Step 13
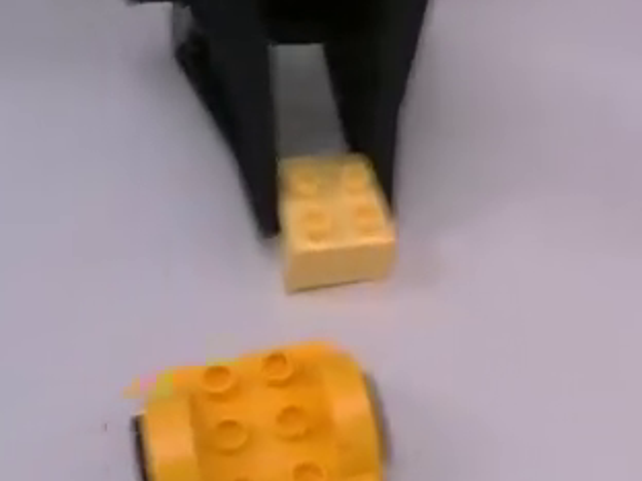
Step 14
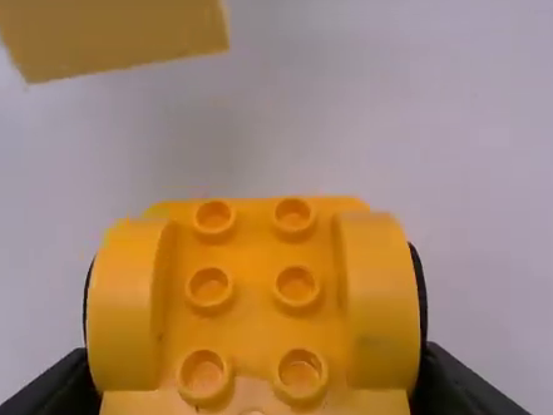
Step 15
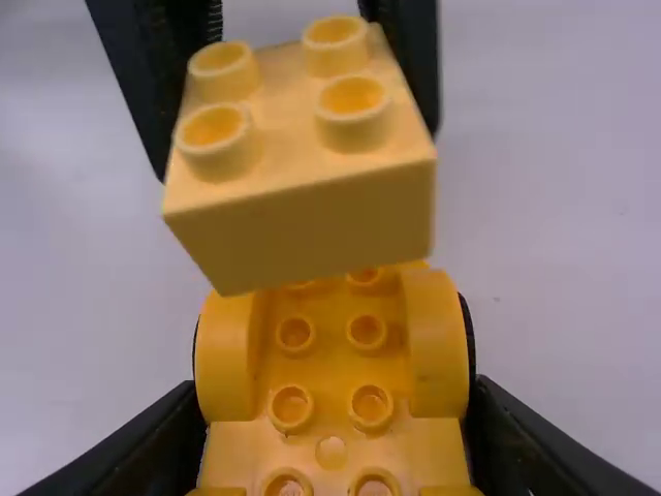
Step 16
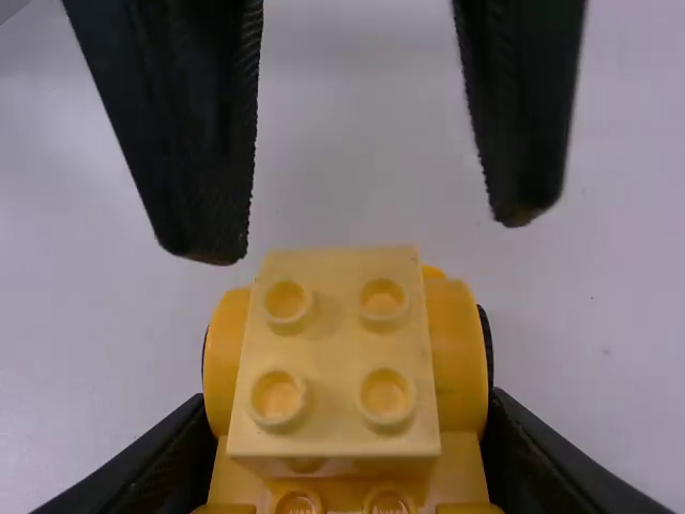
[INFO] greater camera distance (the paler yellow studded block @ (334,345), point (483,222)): point (483,222)
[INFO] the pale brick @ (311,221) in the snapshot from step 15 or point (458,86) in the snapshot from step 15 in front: pale brick @ (311,221) in the snapshot from step 15
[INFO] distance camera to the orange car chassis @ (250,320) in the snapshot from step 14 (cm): 8.5
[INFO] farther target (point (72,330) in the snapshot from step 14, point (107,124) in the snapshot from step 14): point (107,124) in the snapshot from step 14
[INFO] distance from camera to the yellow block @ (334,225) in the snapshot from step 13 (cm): 24.5
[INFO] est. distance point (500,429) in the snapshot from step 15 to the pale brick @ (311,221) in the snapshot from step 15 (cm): 5.7
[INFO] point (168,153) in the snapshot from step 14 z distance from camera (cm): 14.5
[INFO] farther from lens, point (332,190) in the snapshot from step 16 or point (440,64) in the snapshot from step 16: point (440,64) in the snapshot from step 16
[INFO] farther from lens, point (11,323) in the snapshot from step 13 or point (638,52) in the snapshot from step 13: point (638,52) in the snapshot from step 13
